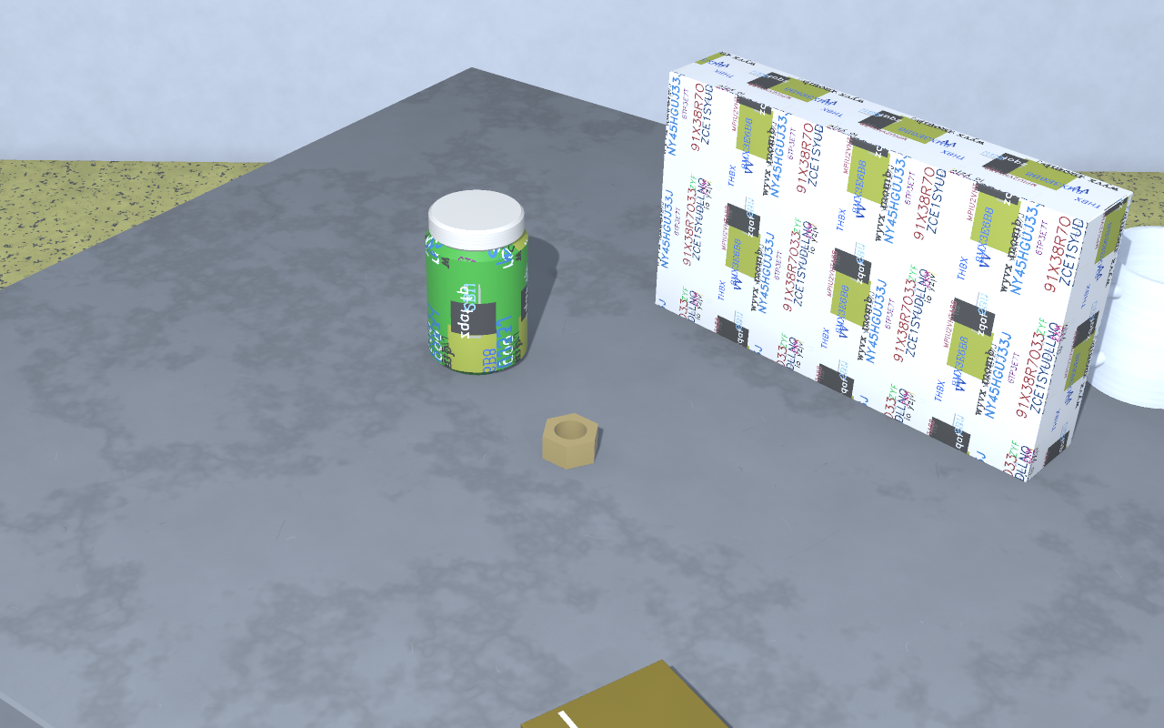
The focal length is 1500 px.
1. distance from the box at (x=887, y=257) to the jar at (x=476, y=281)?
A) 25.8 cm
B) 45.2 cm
A
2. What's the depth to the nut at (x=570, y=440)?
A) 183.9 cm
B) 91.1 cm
B
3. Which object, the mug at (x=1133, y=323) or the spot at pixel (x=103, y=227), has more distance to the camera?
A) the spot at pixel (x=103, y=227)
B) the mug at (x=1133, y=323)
A
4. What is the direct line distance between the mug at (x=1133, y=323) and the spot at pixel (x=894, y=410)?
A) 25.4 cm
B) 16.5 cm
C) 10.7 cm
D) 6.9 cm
B
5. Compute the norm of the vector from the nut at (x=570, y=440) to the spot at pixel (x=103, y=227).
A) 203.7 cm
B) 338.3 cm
A
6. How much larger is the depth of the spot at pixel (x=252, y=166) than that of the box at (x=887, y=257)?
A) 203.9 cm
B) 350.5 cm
A
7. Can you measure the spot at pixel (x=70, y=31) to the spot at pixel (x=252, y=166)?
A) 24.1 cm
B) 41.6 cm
B
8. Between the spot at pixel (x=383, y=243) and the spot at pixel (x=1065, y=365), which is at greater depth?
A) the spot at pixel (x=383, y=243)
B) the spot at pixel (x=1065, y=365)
A
